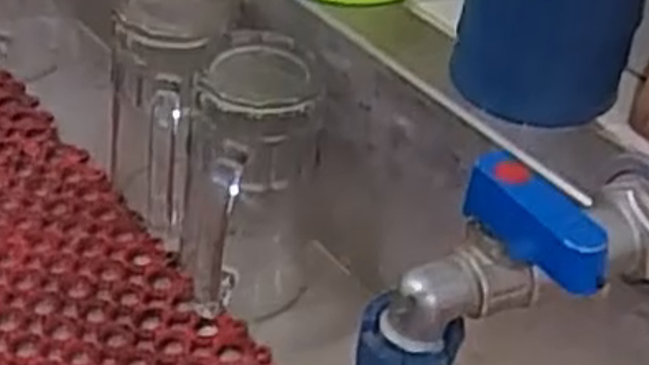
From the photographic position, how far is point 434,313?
228 mm

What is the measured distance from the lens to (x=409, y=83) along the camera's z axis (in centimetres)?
50.5

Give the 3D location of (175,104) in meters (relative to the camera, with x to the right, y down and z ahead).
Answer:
(-0.082, -0.043, 0.574)

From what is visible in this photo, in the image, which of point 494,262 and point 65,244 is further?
point 65,244

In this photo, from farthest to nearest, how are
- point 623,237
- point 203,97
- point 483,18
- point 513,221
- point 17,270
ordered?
1. point 17,270
2. point 203,97
3. point 483,18
4. point 623,237
5. point 513,221

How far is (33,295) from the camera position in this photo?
604 mm

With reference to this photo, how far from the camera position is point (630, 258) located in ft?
0.796

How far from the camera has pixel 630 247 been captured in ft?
0.792

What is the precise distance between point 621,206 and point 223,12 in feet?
1.280

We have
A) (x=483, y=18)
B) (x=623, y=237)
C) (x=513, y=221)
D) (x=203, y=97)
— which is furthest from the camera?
(x=203, y=97)

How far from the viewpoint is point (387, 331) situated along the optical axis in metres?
0.232

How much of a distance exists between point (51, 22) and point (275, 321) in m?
0.351

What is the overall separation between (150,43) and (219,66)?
0.048 meters

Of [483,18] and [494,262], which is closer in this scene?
[494,262]

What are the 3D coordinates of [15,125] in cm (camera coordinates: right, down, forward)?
(-21.5, -4.0, 71.5)

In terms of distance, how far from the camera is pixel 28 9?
827mm

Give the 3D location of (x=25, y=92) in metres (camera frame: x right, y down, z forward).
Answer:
(-0.214, -0.064, 0.736)

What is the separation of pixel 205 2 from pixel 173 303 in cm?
17.5

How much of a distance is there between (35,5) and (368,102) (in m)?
0.397

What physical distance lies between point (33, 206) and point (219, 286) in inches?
6.33

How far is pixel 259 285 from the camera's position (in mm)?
611

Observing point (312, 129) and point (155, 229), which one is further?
point (155, 229)

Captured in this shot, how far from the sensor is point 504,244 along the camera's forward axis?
0.727ft
